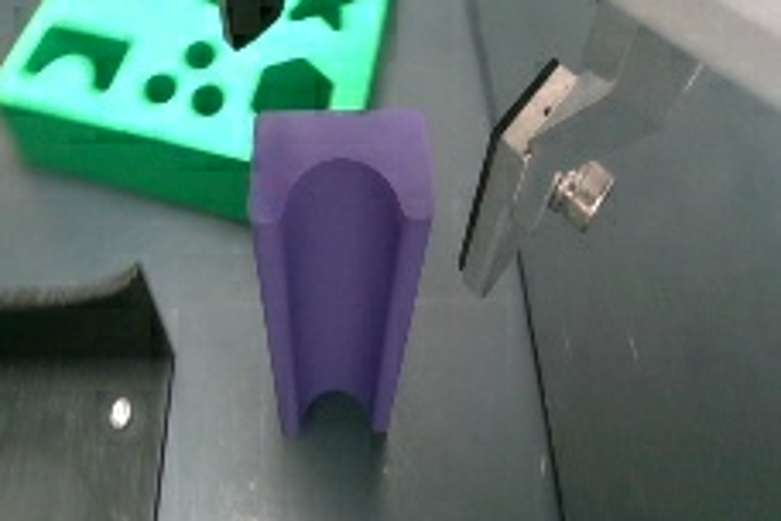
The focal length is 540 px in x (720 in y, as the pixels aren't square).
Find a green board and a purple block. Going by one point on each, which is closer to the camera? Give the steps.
Green board: at (125, 77), depth ≈ 33.3 cm
Purple block: at (340, 207), depth ≈ 19.4 cm
Depths: 19.4 < 33.3
Closer to the camera: purple block
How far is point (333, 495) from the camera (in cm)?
27.4
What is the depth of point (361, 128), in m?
0.182
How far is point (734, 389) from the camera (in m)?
0.225
